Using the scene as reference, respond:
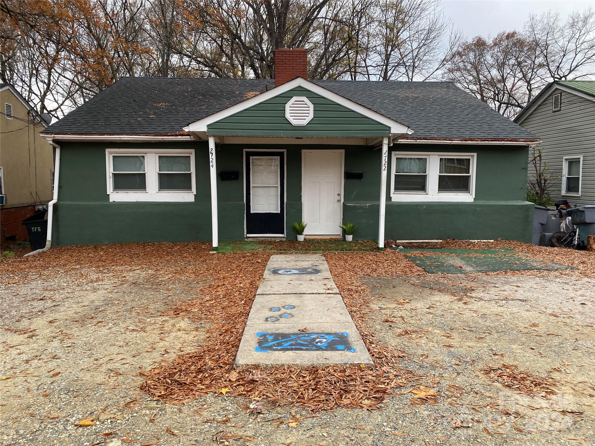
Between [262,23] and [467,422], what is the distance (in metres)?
19.5

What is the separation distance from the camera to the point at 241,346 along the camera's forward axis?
3516 mm

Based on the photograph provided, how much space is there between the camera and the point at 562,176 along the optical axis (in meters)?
13.8

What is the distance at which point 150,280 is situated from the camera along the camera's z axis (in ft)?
20.7

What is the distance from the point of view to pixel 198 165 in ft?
31.2

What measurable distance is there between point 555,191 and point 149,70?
20388 millimetres

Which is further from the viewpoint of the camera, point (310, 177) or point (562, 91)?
point (562, 91)

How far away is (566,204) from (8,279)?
14922mm

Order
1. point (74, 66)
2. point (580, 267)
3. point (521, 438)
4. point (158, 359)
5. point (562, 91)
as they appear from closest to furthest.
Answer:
point (521, 438)
point (158, 359)
point (580, 267)
point (562, 91)
point (74, 66)

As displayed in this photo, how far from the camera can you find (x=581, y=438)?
2314 mm

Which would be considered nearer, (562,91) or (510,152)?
(510,152)

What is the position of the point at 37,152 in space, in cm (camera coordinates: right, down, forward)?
(-1058, -287, 1516)

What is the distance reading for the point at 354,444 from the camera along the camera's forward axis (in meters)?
2.27

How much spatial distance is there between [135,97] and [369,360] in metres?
10.6

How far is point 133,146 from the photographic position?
942cm

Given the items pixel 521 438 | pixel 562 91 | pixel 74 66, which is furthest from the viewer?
pixel 74 66

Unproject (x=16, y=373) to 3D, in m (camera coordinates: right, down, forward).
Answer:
(-2.36, 1.26, 3.13)

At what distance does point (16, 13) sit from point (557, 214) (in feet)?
50.7

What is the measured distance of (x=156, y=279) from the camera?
6.36 m

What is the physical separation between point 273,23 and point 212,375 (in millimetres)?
18602

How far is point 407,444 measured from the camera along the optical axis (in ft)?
7.48

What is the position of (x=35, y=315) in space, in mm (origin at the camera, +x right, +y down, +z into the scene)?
(-3244, 1141, 4602)

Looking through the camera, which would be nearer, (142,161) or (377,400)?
(377,400)
